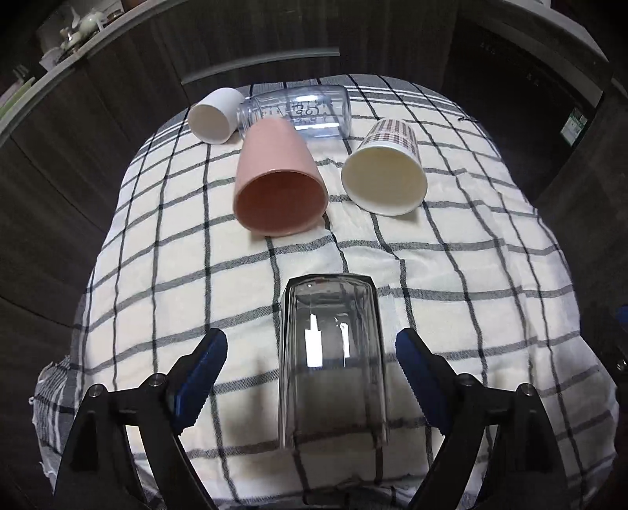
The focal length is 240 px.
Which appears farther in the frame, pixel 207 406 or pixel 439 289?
pixel 439 289

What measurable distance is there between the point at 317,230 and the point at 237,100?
0.216 m

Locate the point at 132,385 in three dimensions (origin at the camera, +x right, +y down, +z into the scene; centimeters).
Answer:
(-16.9, 11.2, 16.0)

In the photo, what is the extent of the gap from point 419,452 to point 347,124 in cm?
32.8

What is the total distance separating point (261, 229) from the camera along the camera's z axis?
203 mm

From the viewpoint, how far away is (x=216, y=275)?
202 millimetres

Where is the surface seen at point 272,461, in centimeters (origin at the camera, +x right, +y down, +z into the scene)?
(-2.9, 14.6, 13.5)

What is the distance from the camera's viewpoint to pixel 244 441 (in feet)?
0.466

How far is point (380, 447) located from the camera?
135mm

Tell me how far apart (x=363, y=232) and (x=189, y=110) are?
0.415 m

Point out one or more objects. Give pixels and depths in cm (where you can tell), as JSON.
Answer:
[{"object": "pink cup", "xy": [277, 184], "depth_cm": 19.5}, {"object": "clear glass cup", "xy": [332, 357]}, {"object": "checked cloth", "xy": [451, 314], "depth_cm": 17.3}, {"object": "clear bottle", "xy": [302, 112]}, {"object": "white cup", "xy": [214, 116], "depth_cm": 24.0}, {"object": "checked paper cup", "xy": [387, 169], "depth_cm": 17.7}]

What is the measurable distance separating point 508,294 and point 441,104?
342 mm

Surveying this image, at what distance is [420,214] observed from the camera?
0.216 meters

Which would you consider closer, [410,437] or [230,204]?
[410,437]

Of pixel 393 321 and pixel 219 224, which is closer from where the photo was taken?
pixel 393 321

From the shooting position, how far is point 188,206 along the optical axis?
0.783ft

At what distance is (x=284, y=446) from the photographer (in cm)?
14.0

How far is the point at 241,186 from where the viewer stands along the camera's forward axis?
15.7 centimetres
